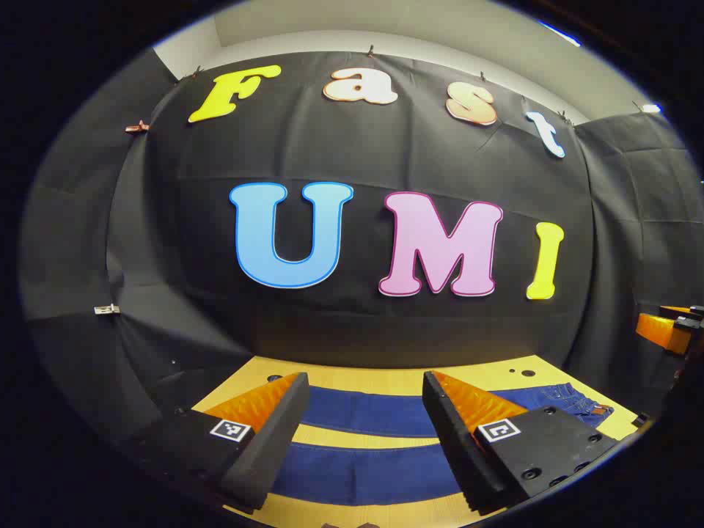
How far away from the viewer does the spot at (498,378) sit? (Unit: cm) 60.7
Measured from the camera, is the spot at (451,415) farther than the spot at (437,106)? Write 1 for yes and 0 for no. 0
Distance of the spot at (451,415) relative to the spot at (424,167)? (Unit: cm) 69.5
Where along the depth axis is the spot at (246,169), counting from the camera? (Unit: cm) 60.0
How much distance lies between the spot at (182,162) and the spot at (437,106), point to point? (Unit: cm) 89.8
